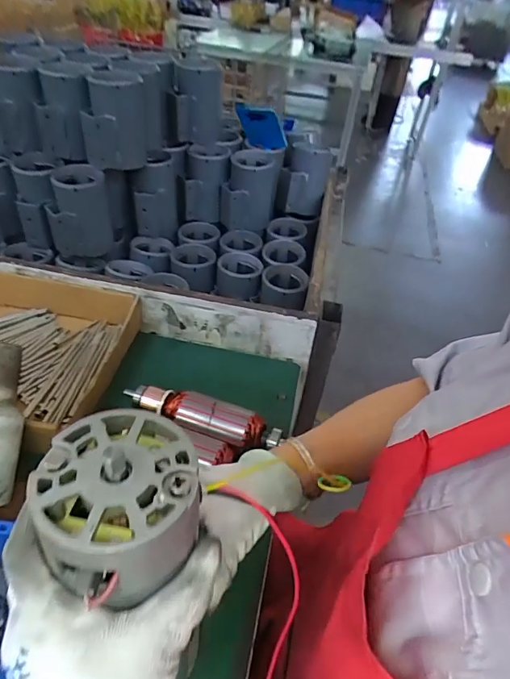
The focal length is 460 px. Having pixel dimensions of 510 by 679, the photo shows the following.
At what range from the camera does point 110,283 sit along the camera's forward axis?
641 mm

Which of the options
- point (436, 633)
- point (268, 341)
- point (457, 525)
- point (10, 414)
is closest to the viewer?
point (436, 633)

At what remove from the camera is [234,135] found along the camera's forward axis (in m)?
0.92

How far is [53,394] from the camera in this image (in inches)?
21.89

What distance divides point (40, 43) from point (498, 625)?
1.04 m

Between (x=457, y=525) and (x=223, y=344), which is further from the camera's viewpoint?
(x=223, y=344)

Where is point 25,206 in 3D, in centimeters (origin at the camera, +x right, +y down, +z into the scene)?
(-37.5, -21.7, 74.6)

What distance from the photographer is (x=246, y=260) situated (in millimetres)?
827

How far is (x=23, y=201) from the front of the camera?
2.435 feet

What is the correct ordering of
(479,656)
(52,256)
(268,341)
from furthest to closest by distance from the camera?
1. (52,256)
2. (268,341)
3. (479,656)

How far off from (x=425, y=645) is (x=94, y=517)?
0.556ft

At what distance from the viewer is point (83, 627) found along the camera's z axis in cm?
21.6

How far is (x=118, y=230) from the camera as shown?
799mm

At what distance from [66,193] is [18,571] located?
2.040 feet

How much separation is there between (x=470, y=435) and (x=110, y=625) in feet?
0.69

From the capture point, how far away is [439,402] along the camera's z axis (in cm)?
30.2

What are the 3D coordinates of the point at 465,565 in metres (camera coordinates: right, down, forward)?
(0.103, 0.111, 0.224)

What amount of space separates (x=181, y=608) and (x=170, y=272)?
1.954ft

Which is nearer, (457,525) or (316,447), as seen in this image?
(457,525)

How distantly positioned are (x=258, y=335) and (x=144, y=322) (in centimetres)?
17.0

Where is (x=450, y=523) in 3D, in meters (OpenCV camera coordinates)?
(0.107, 0.101, 0.251)

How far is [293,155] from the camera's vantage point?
34.66 inches

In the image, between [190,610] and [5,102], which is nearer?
[190,610]
